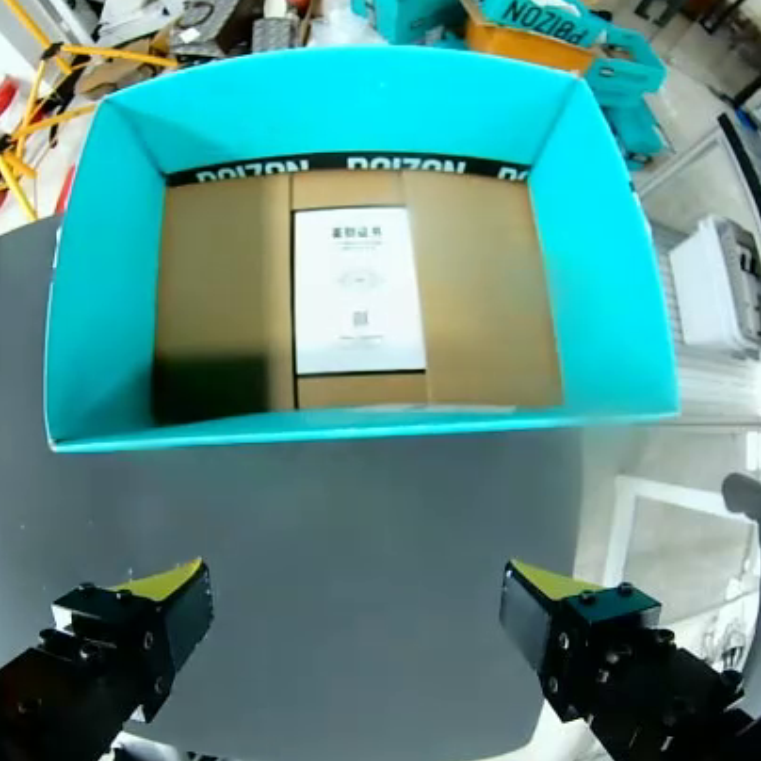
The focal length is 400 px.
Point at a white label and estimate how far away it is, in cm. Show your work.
Position in the image: (355, 294)
Edges: (294, 292), (416, 288)
Size in pixels = sqrt((416 - 294)^2 + (292 - 288)^2) = 122 px
True size ≈ 11.2 cm
Distance = focal length * true size / size in pixels = 400 * 11.2 / 122 = 36.7 cm
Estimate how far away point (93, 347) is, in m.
0.242
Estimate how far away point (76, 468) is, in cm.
34.5
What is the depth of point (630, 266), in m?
0.220
